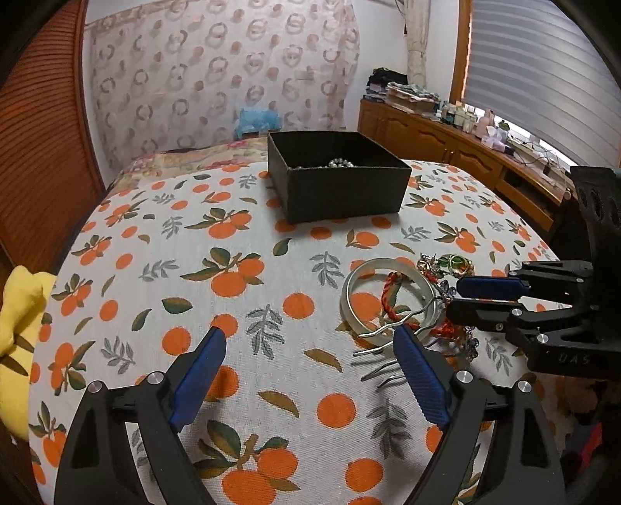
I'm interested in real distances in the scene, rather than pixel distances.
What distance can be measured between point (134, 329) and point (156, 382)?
100 millimetres

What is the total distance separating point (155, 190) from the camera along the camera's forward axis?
0.27m

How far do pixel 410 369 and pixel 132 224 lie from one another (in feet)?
0.96

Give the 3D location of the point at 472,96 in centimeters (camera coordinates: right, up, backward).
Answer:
(128.7, 133.3, -120.8)

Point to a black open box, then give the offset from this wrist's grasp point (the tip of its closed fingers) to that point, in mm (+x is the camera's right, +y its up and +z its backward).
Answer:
(342, 182), offset (29, 108, -73)

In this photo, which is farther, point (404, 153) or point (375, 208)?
point (404, 153)

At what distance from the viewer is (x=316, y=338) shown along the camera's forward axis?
0.14m

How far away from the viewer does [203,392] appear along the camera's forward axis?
0.269 ft

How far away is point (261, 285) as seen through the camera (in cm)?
17.2

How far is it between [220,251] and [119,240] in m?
0.13

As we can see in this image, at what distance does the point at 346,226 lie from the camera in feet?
0.75

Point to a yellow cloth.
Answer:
(15, 333)

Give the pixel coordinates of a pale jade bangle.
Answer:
(384,299)

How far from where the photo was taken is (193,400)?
0.07 meters

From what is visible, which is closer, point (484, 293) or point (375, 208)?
point (484, 293)

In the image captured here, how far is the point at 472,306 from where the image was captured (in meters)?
0.12

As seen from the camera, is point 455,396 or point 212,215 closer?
point 455,396

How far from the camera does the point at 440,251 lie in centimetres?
21.3

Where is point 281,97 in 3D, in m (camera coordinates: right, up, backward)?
(-0.241, 1.423, -1.668)

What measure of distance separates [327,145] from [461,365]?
29.4cm
